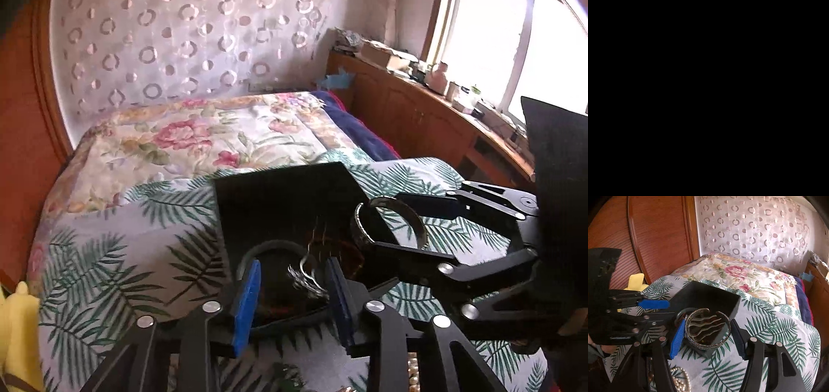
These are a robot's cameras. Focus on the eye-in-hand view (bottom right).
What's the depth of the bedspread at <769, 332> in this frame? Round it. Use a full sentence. Looking through the camera, the bedspread at <769, 332> is about 0.17 m away.
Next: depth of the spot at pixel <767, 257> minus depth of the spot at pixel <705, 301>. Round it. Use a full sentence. The spot at pixel <767, 257> is more remote from the camera than the spot at pixel <705, 301> by 1.18 m.
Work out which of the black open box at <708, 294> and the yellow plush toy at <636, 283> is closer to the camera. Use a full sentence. In the depth comparison of the black open box at <708, 294> and the yellow plush toy at <636, 283>, the closer one is the black open box.
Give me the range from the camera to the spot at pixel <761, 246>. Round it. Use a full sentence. The scene depth at the spot at pixel <761, 246> is 1.37 m.
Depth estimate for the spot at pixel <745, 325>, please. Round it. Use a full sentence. From the viewpoint of this photo, the spot at pixel <745, 325> is 0.19 m away.
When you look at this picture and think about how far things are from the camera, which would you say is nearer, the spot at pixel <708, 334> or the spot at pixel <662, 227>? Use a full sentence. Of the spot at pixel <708, 334> and the spot at pixel <662, 227>, the camera is closer to the spot at pixel <708, 334>.
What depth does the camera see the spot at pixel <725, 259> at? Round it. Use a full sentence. The distance from the camera to the spot at pixel <725, 259> is 1.17 m.
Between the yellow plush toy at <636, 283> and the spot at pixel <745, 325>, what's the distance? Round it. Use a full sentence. The vector from the yellow plush toy at <636, 283> to the spot at pixel <745, 325> has a length of 0.64 m.
